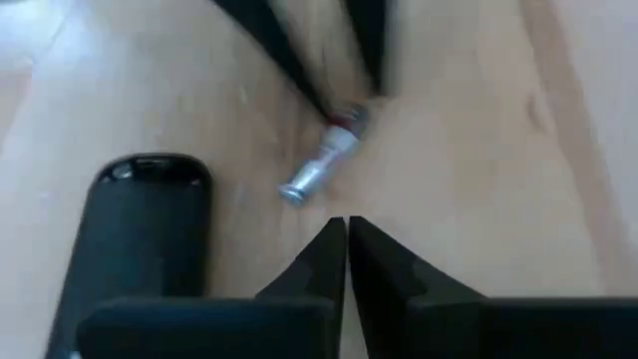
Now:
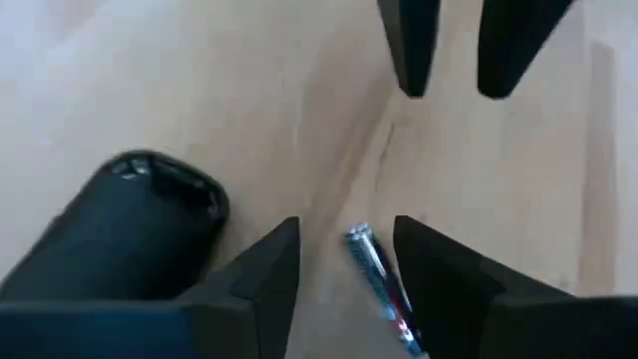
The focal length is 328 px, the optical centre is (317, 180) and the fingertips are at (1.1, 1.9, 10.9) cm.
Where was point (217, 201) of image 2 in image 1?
[198, 174]
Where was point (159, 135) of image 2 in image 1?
[128, 140]
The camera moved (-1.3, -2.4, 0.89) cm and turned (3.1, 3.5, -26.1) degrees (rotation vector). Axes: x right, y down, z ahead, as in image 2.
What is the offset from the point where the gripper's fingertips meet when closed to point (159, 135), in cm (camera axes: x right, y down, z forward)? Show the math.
In image 1: (128, 140)
Lens distortion: small
Without the rotation = (128, 140) rotated by (-3.1, -3.5, 26.1) degrees = (138, 71)
Disparity in y = 71 - 135 = -64 px
Pixels from centre = 71 - 180 = -109 px
Depth = (focal length * move down - pixels from centre * move ahead) / disparity = (328 * (-2.4) - (-109) * 0.89) / (-64) = (-787.2 - (-97.01)) / (-64) = -690.19 / (-64) = 10.8 cm
Right of the camera = (x - centre x) * depth / focal length = (159 - 317) * 10.8 / 328 = -5.2 cm
Down from the camera = (y - centre y) * depth / focal length = (135 - 180) * 10.8 / 328 = -1.5 cm
Offset = (right, down, depth) - fingertips = (-5.2, -1.5, 10.8) - (1.1, 1.9, 10.9) = (-6.3, -3.4, -0.1) cm
Between the fingers? no
